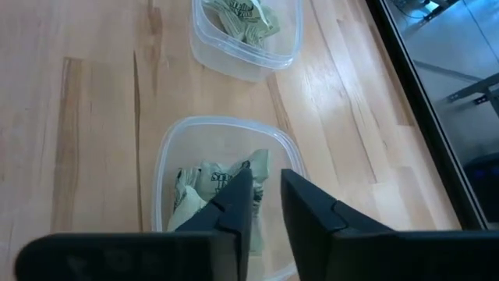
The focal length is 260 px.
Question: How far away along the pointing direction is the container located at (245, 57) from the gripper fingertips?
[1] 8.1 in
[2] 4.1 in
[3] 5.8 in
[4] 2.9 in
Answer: [2]

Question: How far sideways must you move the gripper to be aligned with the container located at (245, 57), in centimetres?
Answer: 1.3 cm to the left

